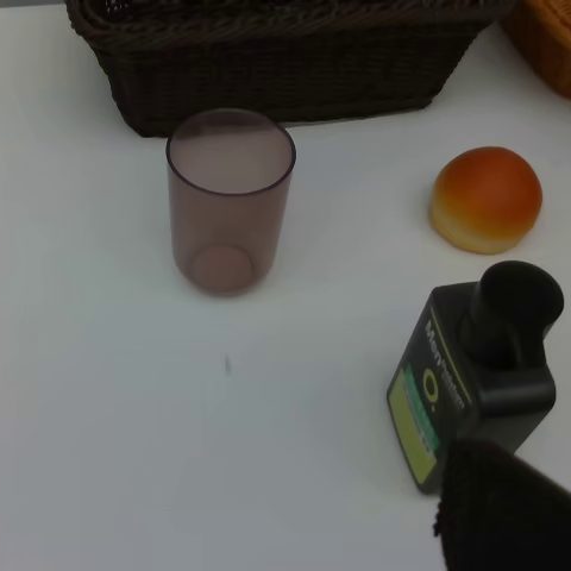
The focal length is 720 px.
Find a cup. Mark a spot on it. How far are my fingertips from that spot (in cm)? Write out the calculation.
Where the fingertips would meet: pixel (216, 464), depth ≈ 12.4 cm
Cup: pixel (228, 198), depth ≈ 35.3 cm
Ahead = object depth - fingertip depth = 35.3 - 12.4 = 22.9 cm
Right of the fingertips ≈ 1.2 cm
Down from the fingertips ≈ -7.5 cm
Total distance = √(ahead² + right² + down²) = √(22.9² + 1.2² + (-7.5)²) = 24.1 cm
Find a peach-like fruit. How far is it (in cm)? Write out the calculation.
Position in the image: (487, 198)
Edges: (443, 168), (528, 232)
Span in the image = √((528 - 443)² + (232 - 168)²) = 106 px
Physical span ≈ 6.4 cm
Distance = focal length · physical span / span in the image = 720 · 6.4 / 106 = 43.5 cm
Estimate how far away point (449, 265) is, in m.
0.45
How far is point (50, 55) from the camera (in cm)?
57.8
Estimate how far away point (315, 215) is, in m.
0.47
